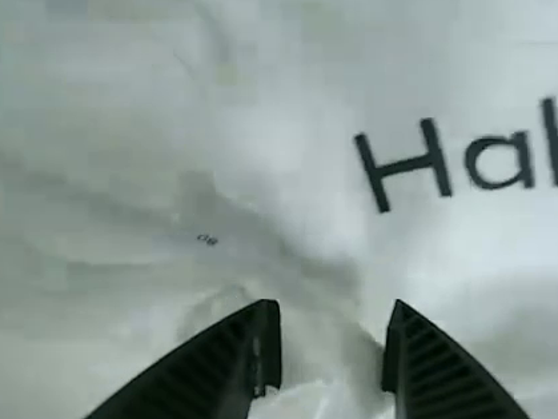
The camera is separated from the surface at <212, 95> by 13 cm.
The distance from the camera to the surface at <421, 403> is 10 cm.
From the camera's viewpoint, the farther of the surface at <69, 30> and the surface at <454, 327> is the surface at <454, 327>.
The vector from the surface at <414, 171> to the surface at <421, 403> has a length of 6 cm.
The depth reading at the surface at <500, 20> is 13 cm.
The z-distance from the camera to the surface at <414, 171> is 14 cm.
